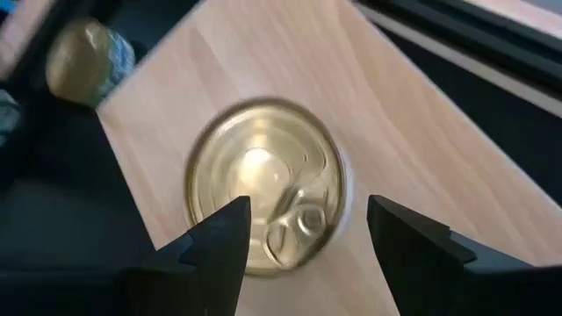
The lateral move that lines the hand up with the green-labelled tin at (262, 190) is 0.9 inches to the left.
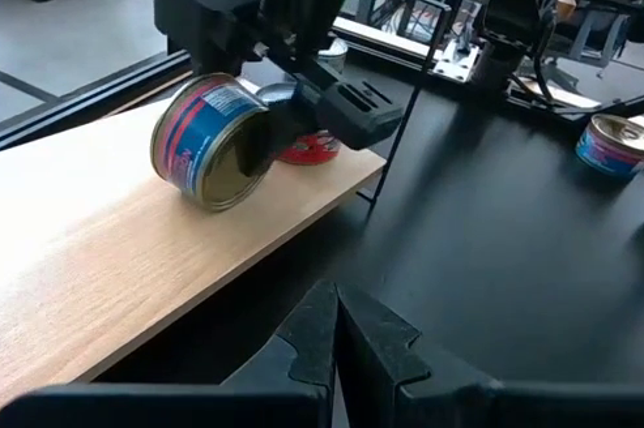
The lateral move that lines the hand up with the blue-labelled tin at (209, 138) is 2.6 inches to the left.
